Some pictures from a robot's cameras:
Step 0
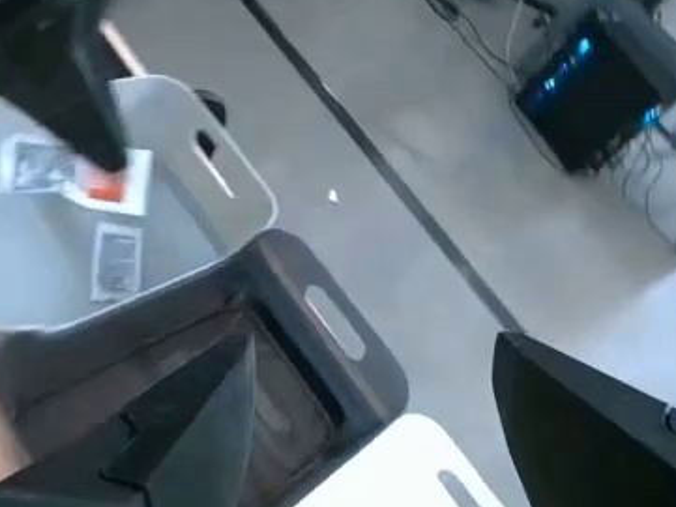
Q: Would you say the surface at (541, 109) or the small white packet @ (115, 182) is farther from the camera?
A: The surface at (541, 109)
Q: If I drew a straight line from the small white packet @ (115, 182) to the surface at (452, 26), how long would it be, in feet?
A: ~9.8 feet
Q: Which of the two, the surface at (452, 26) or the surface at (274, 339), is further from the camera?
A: The surface at (452, 26)
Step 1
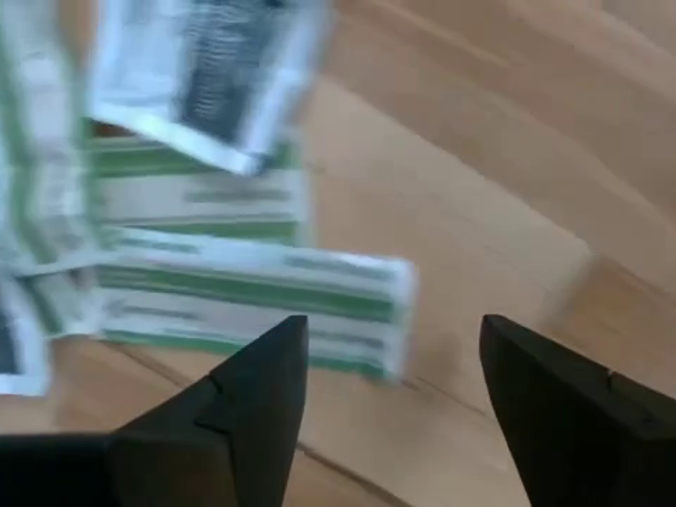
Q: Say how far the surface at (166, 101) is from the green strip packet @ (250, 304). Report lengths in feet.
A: ~0.2 feet
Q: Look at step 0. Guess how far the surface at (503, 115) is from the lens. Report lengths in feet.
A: ~8.9 feet
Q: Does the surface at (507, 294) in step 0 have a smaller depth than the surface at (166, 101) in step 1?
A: No
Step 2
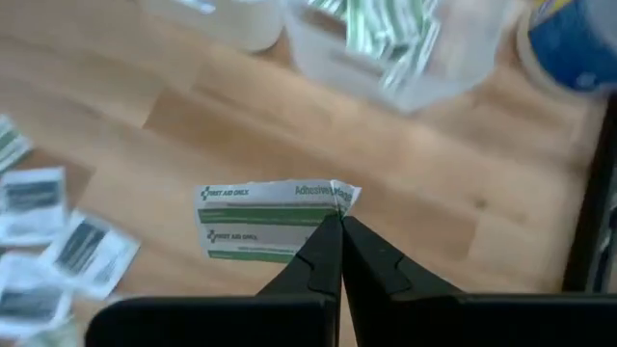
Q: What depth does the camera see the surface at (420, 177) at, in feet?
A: ~0.9 feet
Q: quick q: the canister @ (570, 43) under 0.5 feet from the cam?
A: No
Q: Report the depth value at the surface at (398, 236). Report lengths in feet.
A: ~0.8 feet
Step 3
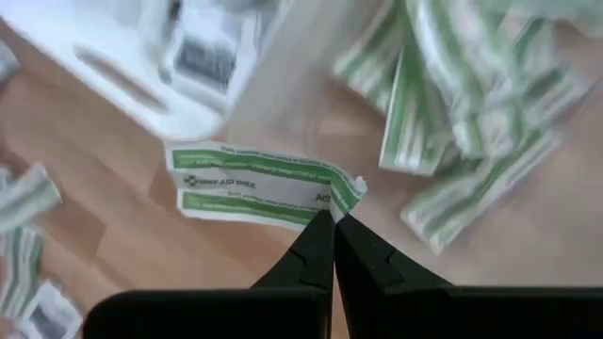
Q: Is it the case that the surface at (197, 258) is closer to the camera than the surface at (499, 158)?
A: No
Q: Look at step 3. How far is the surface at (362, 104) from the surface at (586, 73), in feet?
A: ~0.4 feet
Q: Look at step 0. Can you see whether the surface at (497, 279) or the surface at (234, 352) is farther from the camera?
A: The surface at (497, 279)
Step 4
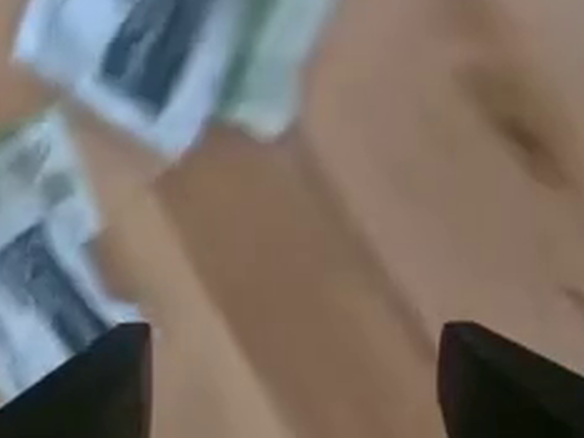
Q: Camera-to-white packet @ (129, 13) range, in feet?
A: ~0.6 feet
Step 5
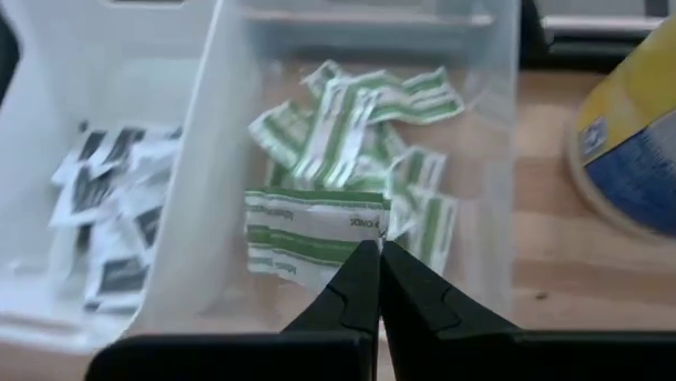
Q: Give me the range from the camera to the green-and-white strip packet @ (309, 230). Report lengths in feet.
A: ~0.4 feet
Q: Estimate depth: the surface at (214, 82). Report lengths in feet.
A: ~0.6 feet
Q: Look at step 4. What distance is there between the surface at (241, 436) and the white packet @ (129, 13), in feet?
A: ~0.3 feet
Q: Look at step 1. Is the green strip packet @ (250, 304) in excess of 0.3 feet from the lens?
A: Yes
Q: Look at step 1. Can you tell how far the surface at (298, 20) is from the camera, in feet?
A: ~0.3 feet
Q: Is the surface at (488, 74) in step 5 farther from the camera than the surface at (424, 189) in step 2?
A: No
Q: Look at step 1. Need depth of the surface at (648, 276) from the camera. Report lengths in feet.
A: ~0.3 feet
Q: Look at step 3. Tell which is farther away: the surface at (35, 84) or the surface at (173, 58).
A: The surface at (35, 84)
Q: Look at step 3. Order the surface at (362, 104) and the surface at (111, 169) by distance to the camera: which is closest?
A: The surface at (362, 104)
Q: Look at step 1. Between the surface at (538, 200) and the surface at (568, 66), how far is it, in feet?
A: ~0.1 feet
